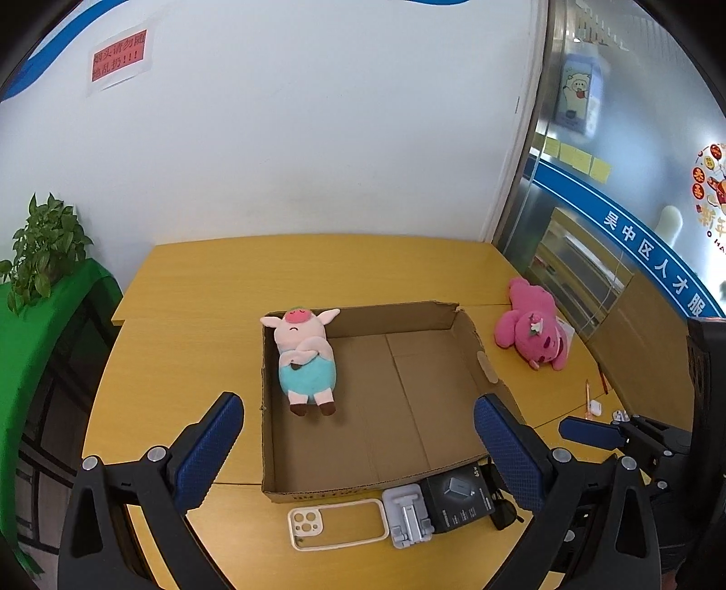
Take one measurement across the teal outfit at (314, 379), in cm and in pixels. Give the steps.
Actual size ~ 9.1 cm
Opposite edges: (282, 389), (336, 373)
Apparent size = sqrt((336 - 282)**2 + (389 - 373)**2) = 56 px
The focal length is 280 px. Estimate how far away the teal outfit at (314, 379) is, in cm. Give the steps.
Depth = focal length * actual size / apparent size = 280 * 9.1 / 56 = 45.5 cm
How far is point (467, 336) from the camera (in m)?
0.600
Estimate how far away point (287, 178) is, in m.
0.790
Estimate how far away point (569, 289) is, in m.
0.802
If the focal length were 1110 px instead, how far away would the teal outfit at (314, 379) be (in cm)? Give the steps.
Depth = focal length * actual size / apparent size = 1110 * 9.1 / 56 = 180.4 cm
